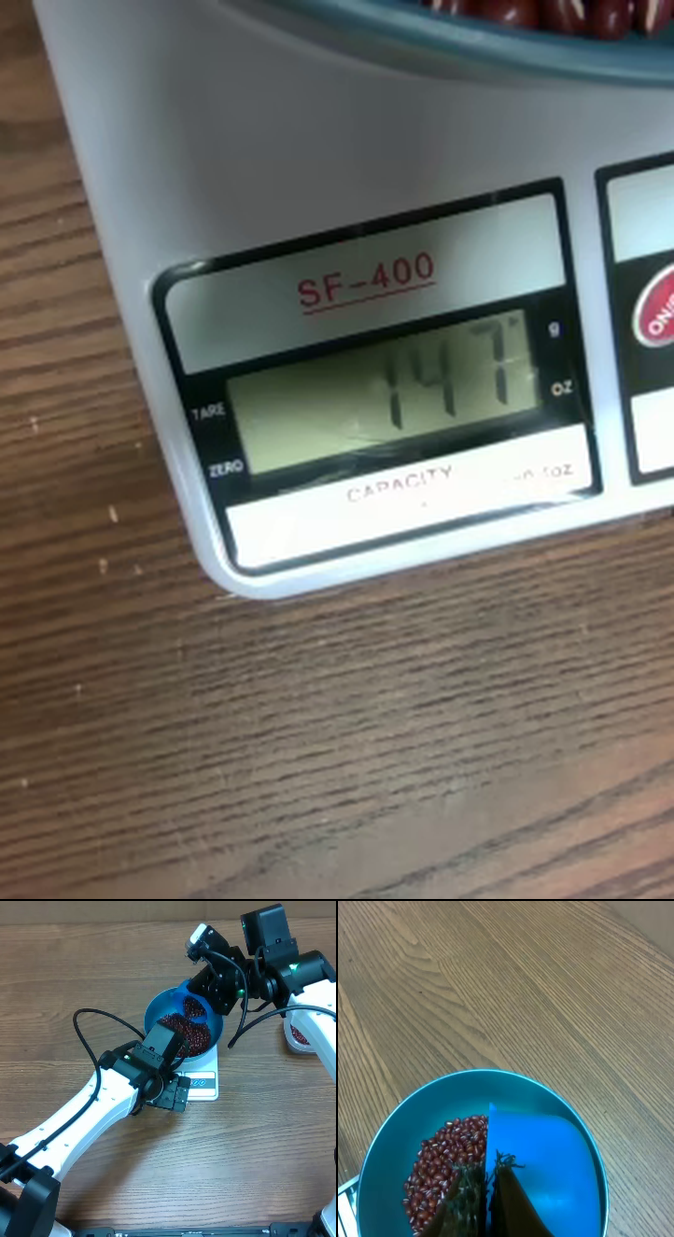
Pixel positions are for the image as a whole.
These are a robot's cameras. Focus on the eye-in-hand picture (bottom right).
Query: Robot, is the beans at <442, 1167> under 71 millimetres from your finger tips?
Result: no
Query: How far left or right should I steer the arm to line up with the bowl at <389, 1153>?
Result: left: 81 millimetres
Query: how far do the fingers have to go forward to get to the bowl at <389, 1153>
Result: 113 millimetres
